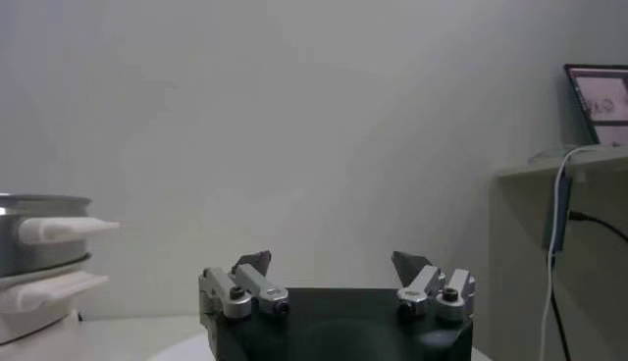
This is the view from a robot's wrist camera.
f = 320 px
**Question:** From the viewpoint of this shot, is the point at (276,73) under 0.91m away?
**Answer:** Yep

**Question:** distance from camera to the steamer at (34,231), in metres? Roughly is fine.
**Answer:** 0.30m

**Question:** i need the depth for the point at (334,251)
Report lengths in metres. Roughly is fine.
**Answer:** 0.72m

